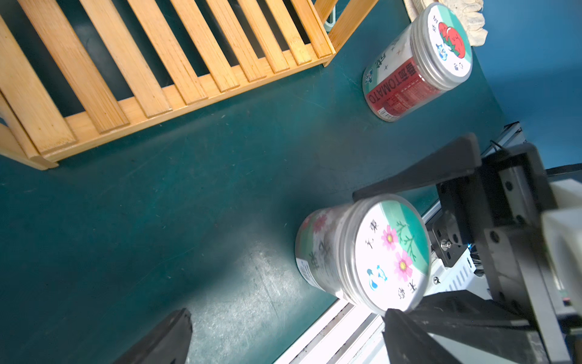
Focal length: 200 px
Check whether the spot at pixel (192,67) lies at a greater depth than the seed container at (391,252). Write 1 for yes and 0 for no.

1

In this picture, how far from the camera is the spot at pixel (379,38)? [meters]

roughly 0.298 m

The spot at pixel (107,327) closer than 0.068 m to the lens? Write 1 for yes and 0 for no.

0

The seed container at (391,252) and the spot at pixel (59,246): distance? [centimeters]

roughly 23.0 cm

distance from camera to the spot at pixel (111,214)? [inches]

roughly 6.1 in

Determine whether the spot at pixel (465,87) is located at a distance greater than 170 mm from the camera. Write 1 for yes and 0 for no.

1

